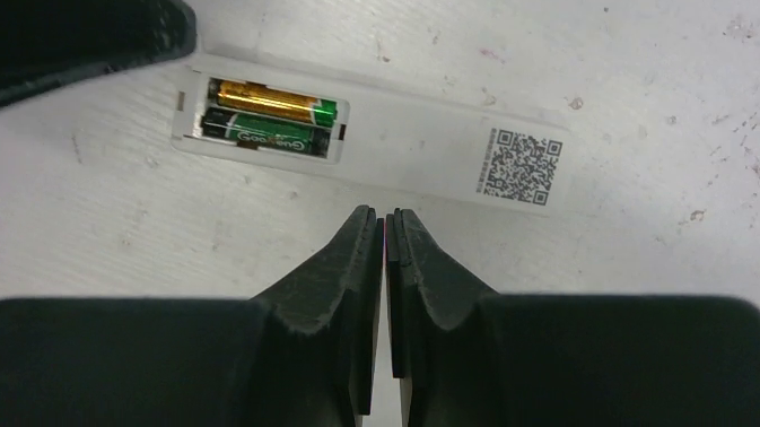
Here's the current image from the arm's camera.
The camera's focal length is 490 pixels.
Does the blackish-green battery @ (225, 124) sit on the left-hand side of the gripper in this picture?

yes

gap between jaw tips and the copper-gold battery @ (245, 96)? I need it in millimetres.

68 millimetres

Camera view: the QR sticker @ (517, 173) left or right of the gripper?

right

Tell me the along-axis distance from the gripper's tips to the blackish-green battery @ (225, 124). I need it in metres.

0.040 metres

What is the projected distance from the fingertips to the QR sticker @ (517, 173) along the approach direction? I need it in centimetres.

3.1 centimetres

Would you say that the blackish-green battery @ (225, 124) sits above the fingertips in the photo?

yes

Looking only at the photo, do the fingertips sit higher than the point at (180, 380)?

yes

